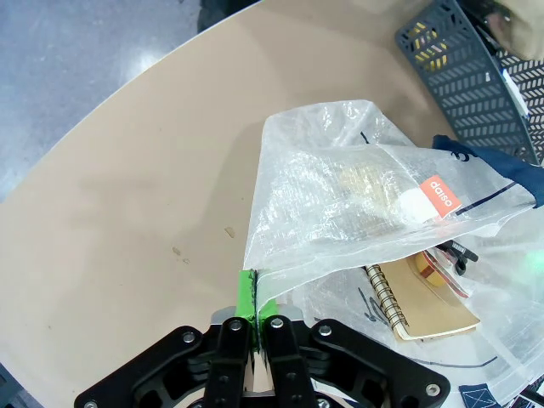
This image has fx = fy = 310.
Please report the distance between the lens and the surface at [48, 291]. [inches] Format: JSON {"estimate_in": 10.8}
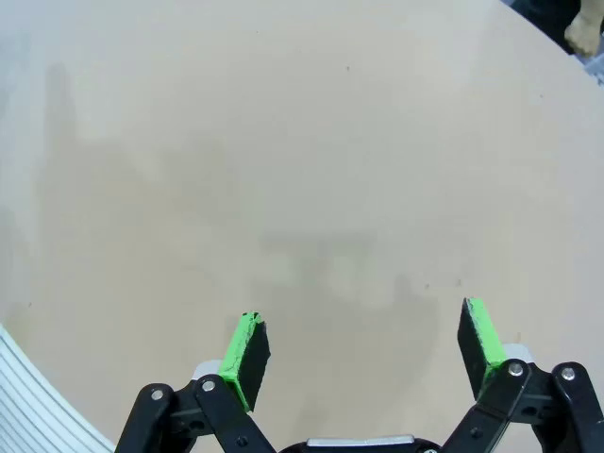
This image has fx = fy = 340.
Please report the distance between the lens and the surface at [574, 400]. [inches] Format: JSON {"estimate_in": 2.5}
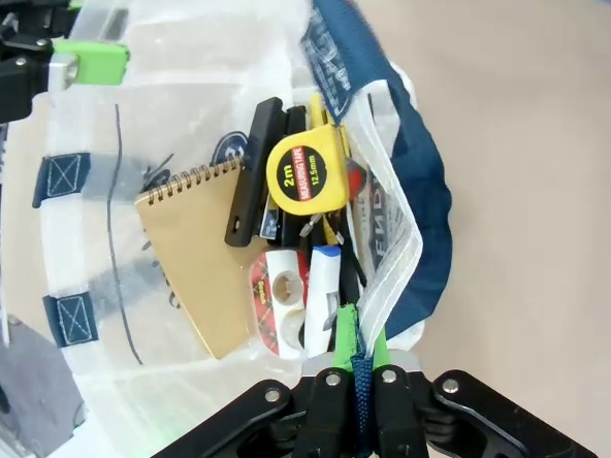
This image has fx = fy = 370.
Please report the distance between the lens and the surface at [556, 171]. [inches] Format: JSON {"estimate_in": 11.5}
